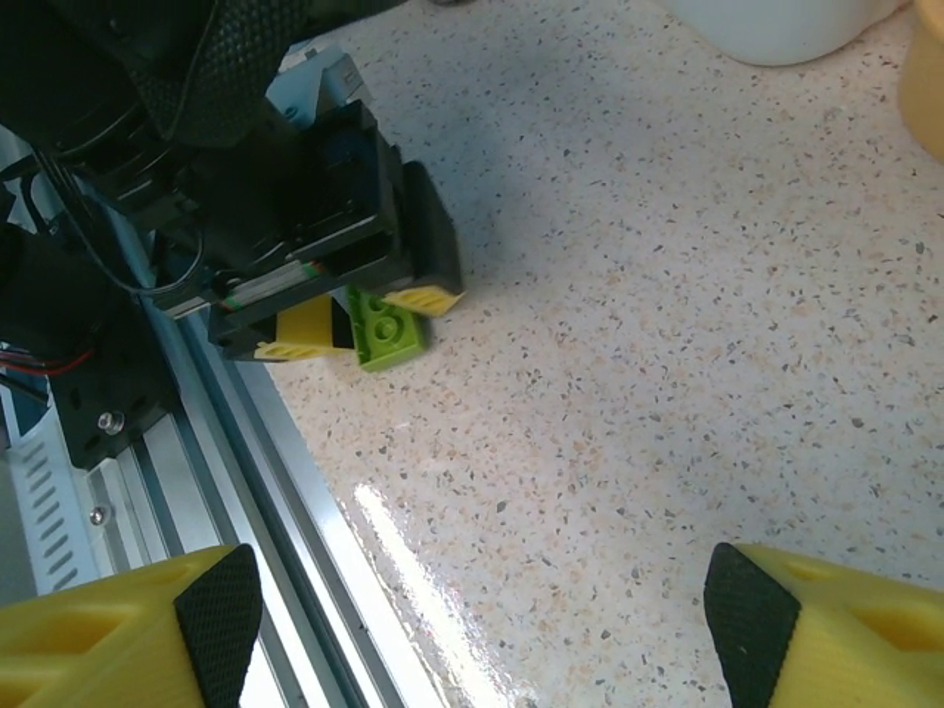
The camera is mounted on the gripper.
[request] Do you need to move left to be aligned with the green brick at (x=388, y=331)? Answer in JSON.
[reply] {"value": true}
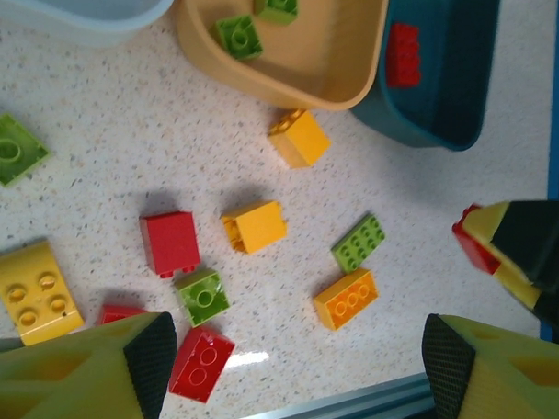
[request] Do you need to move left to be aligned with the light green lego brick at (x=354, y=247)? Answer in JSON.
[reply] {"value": false}
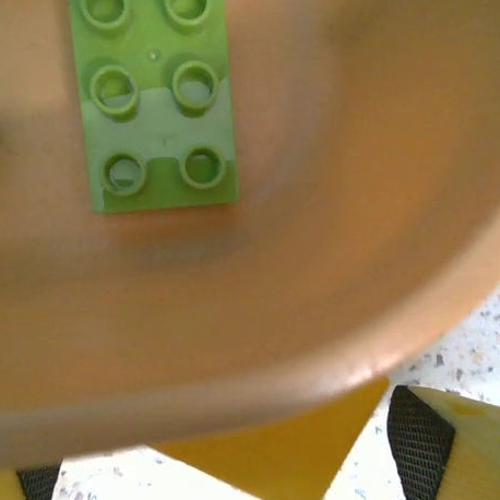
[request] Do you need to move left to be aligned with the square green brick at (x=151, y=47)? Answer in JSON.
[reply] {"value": true}
